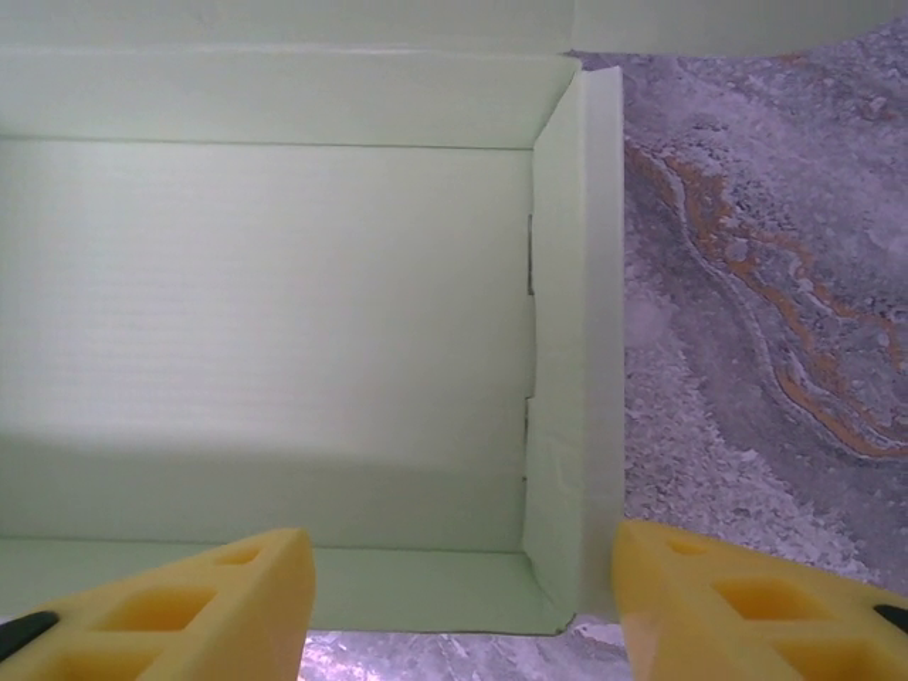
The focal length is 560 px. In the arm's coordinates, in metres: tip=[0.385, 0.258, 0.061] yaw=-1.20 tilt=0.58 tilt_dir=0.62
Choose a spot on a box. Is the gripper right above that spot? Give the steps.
Box: pixel (309, 234)
Where the gripper would land: (489, 505)
Gap right in the picture ~ -0.042 m
Gap up in the picture ~ 0.068 m
Picture right, in the arm's axes = (cos(yaw), sin(yaw)) = (cos(-1.20), sin(-1.20)) = (0.362, -0.932)
Picture up, in the arm's axes = (-sin(yaw), cos(yaw)) = (0.932, 0.362)
Move = gap right * picture right + gap up * picture up = -0.042 * (0.362, -0.932) + 0.068 * (0.932, 0.362) = (0.048, 0.064) m
Goal = tip + move = (0.385, 0.258) + (0.048, 0.064) = (0.433, 0.322) m
Length of the move = sqrt(0.048**2 + 0.064**2) = 0.080 m
Lined up (within 0.02 m)? 0.080 >= 0.02, so no
